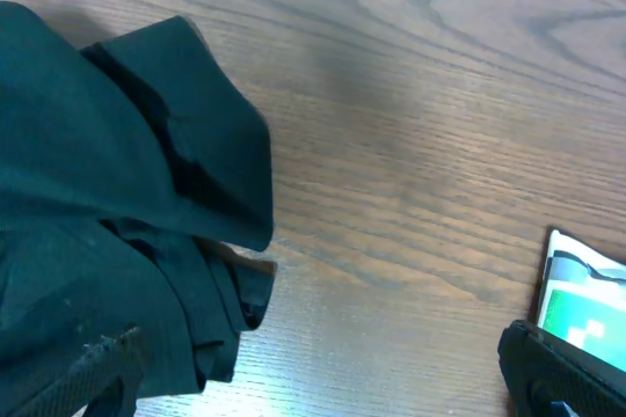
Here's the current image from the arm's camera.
* **black garment in frame:** true
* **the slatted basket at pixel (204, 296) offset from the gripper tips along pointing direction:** not in frame
